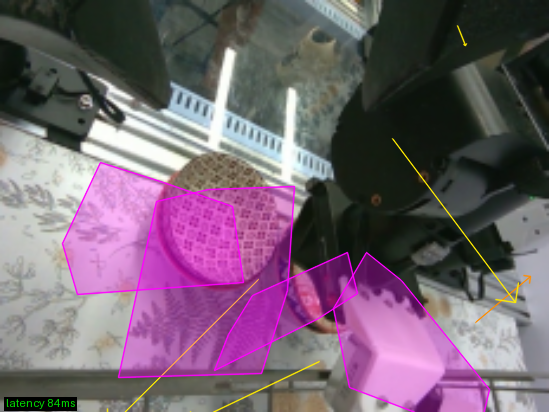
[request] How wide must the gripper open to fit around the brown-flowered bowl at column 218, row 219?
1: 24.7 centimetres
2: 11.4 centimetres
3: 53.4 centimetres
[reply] 2
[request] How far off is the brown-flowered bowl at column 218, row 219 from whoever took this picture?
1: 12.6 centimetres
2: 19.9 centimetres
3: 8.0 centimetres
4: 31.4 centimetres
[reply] 4
